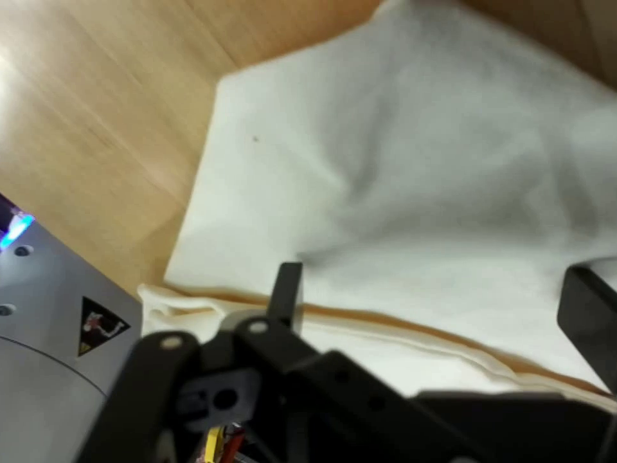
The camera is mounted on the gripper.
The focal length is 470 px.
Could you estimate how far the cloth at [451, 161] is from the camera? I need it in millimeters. 122 millimeters
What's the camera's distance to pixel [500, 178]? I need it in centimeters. 12.3 centimeters
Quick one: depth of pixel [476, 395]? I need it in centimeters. 9.4 centimeters
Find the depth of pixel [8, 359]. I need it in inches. 12.0 inches
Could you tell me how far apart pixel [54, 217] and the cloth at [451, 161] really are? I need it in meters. 0.216 meters
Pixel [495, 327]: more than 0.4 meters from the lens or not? No
